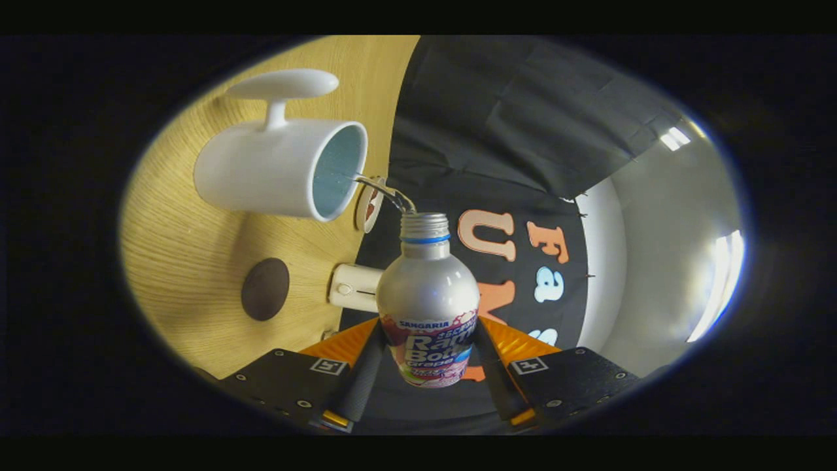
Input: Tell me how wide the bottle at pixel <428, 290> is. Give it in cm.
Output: 5.8 cm
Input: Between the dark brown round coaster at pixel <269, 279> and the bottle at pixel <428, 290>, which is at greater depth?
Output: The dark brown round coaster
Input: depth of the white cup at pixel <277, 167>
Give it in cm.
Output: 5.1 cm
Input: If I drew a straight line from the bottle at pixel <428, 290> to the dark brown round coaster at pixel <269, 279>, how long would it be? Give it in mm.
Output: 201 mm
